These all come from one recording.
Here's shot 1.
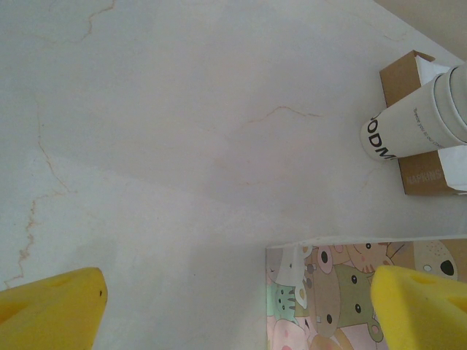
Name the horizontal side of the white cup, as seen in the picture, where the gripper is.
left
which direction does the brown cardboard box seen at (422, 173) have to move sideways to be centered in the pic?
left
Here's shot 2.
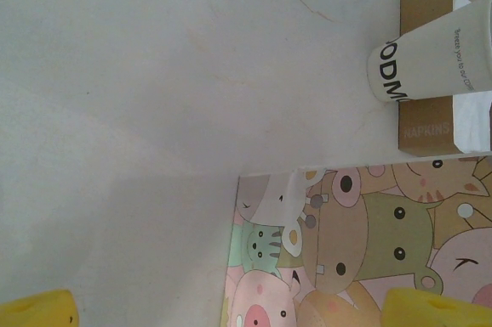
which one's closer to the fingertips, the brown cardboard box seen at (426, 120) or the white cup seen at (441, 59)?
the white cup
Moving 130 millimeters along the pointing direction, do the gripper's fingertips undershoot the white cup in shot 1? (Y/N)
Y
